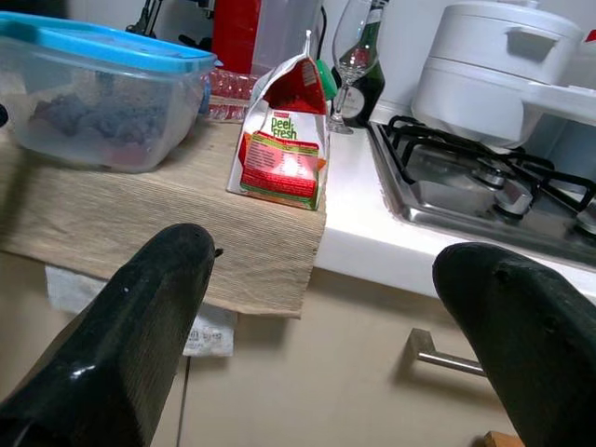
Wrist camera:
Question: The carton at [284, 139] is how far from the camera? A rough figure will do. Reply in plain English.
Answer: Along the camera's viewing axis, the carton at [284, 139] is 26 cm out.

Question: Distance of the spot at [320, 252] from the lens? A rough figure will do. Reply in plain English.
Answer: In this image, the depth of the spot at [320, 252] is roughly 27 cm.

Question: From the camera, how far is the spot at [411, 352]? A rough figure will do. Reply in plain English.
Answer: The range from the camera to the spot at [411, 352] is 32 cm.

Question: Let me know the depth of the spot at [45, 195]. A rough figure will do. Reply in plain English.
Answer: Measured from the camera, the spot at [45, 195] is 26 cm away.

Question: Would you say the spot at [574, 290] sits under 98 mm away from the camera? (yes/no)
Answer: Yes.

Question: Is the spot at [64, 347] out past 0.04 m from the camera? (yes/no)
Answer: Yes.

